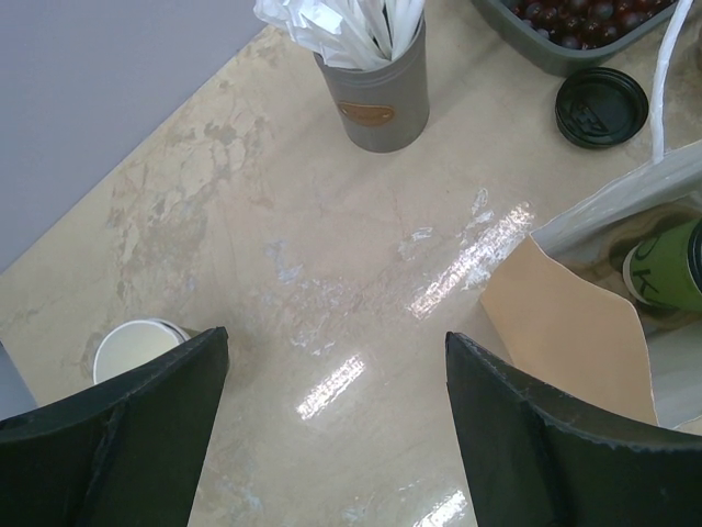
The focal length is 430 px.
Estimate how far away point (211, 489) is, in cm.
47.2
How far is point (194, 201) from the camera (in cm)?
54.2
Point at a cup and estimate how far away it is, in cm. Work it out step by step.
Pixel: (661, 269)
Endpoints: (661, 233), (661, 306)
Apparent size = 306 − 233 = 73 px
True size ≈ 6.0 cm
Depth = focal length × true size / apparent size = 430 × 6.0 / 73 = 35.3 cm
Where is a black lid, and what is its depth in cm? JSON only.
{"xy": [600, 103], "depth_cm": 46.3}
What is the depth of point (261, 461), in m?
0.468
